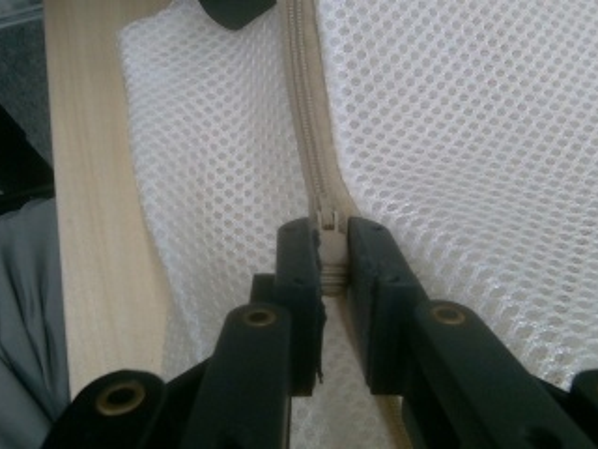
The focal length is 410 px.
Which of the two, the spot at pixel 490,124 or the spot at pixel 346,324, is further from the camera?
The spot at pixel 490,124.
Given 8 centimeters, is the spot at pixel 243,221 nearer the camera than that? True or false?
False.
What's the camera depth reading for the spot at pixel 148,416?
5.2 centimeters.
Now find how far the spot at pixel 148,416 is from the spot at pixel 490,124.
14.4 centimeters.
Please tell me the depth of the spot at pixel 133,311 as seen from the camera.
14.0 centimeters.
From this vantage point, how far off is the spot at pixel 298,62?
13.2 centimeters.
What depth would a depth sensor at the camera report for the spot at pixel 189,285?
13.4 centimeters.
